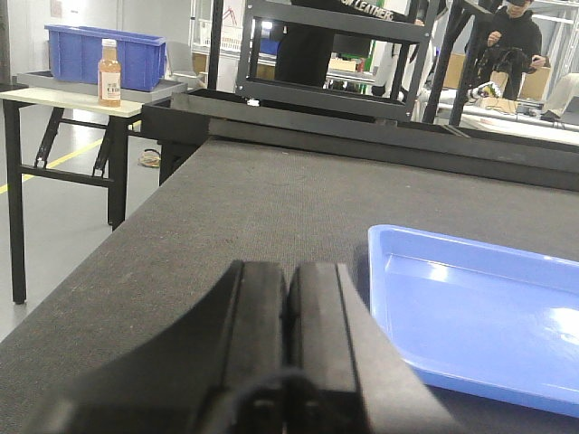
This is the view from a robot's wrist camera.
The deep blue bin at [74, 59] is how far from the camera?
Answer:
57.1 inches
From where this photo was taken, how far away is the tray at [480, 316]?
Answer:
17.4 inches
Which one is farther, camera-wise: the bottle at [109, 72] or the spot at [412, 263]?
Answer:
The bottle at [109, 72]
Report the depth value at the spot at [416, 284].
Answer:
19.0 inches
